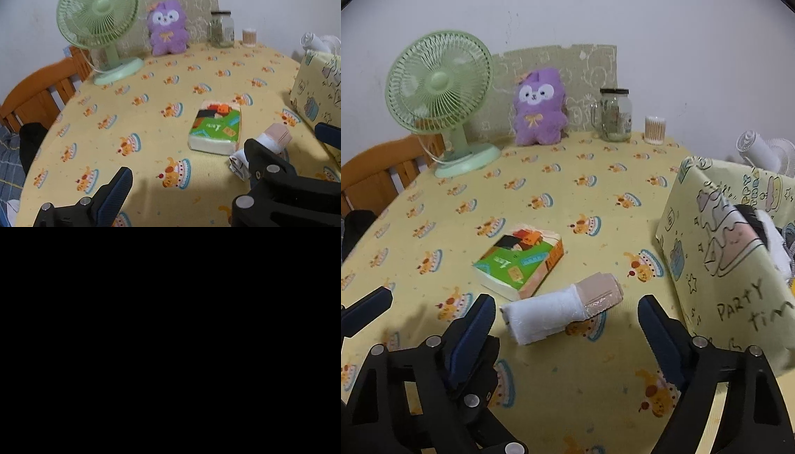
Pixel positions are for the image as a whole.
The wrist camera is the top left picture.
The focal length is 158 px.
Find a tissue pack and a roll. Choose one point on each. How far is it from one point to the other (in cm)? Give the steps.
Tissue pack: at (215, 128), depth: about 16.9 cm
Roll: at (275, 136), depth: about 16.4 cm
Difference across the image: about 7.2 cm
Depth difference = 16.9 - 16.4 = 0.5 cm
Total distance = sqrt(difference across the image^2 + depth difference^2) = sqrt(7.2^2 + 0.5^2) = 7.2 cm
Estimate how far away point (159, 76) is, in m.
0.360
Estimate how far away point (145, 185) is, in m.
0.154
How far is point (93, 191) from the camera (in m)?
0.149
